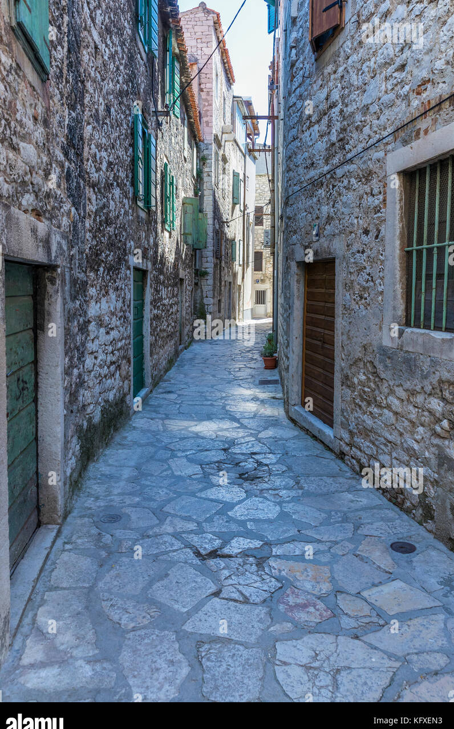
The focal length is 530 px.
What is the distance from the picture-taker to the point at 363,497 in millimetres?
4476

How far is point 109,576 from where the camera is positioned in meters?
3.18

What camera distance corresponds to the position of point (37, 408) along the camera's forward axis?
3718 mm

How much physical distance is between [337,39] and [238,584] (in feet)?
16.5

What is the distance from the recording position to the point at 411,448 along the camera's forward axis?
4025mm

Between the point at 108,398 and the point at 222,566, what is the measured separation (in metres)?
2.79

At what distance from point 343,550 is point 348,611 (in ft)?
2.24

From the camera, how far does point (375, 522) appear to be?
13.0ft

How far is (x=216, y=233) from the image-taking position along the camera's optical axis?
18901mm

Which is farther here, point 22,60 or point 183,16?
point 183,16

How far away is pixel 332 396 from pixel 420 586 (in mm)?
2830

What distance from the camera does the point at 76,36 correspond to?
4164 mm

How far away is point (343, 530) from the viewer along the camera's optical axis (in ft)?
12.6

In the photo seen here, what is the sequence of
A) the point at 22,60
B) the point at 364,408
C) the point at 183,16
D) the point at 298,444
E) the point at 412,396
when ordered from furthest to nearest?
the point at 183,16, the point at 298,444, the point at 364,408, the point at 412,396, the point at 22,60

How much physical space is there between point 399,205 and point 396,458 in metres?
2.01

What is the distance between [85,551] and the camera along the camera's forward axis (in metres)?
3.47

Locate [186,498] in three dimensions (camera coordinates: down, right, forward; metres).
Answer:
(1.11, -0.33, 4.41)

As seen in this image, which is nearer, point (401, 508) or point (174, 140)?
point (401, 508)

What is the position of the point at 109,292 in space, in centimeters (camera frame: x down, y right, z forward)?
(-78, -127, 571)

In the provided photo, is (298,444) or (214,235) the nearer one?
(298,444)

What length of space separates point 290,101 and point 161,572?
6.61 meters

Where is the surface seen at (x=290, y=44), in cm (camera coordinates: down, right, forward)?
(-439, 87, 719)
